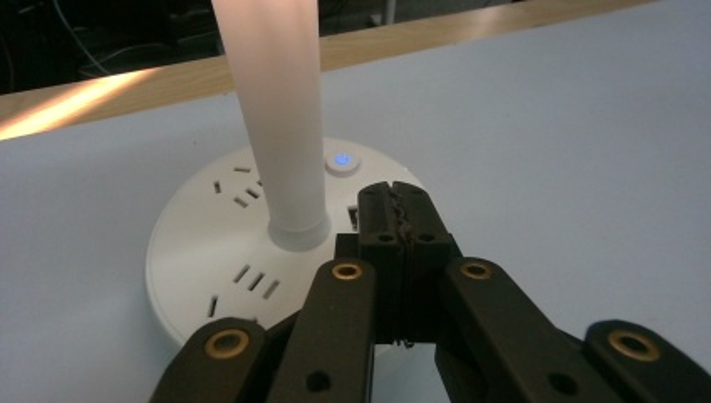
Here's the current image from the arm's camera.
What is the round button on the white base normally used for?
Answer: Switching the device on and off
Guess how far the spot at x=151, y=116 is from the lens. I need it in mm.
Answer: 237 millimetres
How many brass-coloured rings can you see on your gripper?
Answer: Four
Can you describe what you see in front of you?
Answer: A white device with a round, slotted base and an upright, pale tube stands on a light bluish-grey surface, with a small blue light glowing on its base. My black gripper is in front of it with its jaws closed. Behind it are a wooden edge with a bright streak of light and a dark background with some cables.
Could you estimate how much farther the spot at x=391, y=116 is from the camera than the small blue-lit button @ x=341, y=158, in mm?
Answer: 77 millimetres
